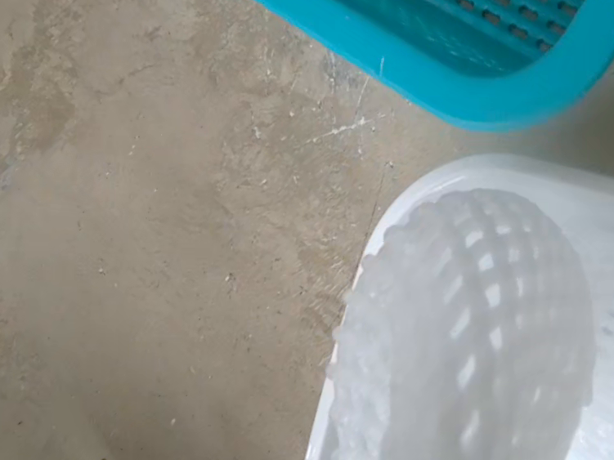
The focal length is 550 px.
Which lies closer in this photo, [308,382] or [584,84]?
[584,84]

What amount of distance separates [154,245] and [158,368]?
0.06 meters

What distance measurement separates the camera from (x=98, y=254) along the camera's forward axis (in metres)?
0.37

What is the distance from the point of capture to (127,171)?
1.197ft

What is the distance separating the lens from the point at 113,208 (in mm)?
369

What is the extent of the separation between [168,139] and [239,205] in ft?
0.21

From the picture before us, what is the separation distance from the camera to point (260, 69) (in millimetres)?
314

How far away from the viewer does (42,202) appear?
405 mm

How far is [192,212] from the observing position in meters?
0.33

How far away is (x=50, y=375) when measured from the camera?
1.271 ft

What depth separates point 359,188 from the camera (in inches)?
10.76

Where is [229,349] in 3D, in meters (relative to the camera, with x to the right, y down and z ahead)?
(-0.036, 0.057, 0.312)

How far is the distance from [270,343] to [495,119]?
0.20 metres

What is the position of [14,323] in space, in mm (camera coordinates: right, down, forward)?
(-170, 52, 410)

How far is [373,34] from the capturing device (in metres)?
0.15

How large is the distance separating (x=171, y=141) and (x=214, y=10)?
0.243ft

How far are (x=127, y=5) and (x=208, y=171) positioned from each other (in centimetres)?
12.3

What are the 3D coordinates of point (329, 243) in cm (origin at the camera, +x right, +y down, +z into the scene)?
(1.3, 0.6, 28.1)
